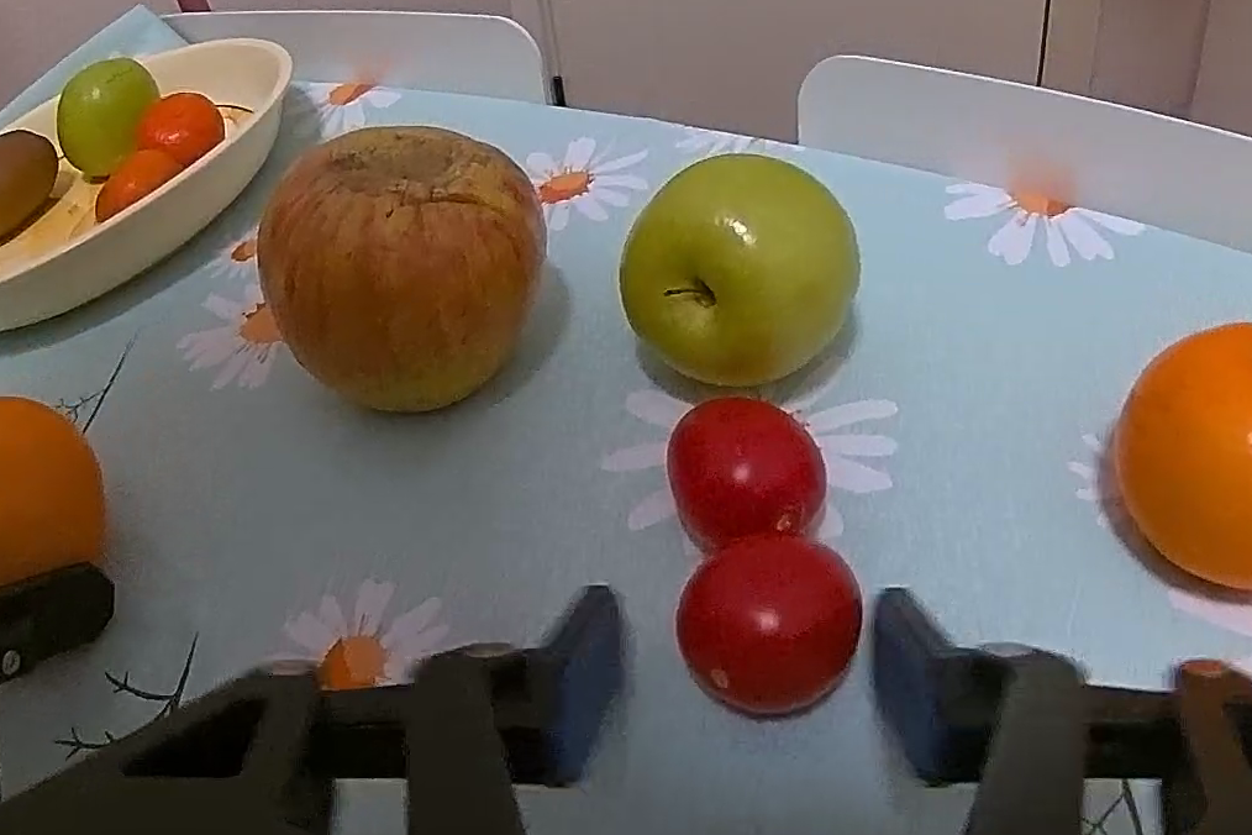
Could a parallel gripper set to 9 centimeters close around the green apple at x=737, y=274? Format: JSON
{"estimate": true}
Next: the tangerine at x=1245, y=447 or the green apple at x=737, y=274, which is closer to the camera? Format: JSON
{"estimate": "tangerine"}
Say how far the green apple at x=737, y=274 is from the large yellow-red apple at x=401, y=252. (in cm) Format: JSON
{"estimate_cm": 7.1}
What is the depth value of the large yellow-red apple at x=401, y=252 in cm? Format: JSON
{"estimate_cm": 18.2}
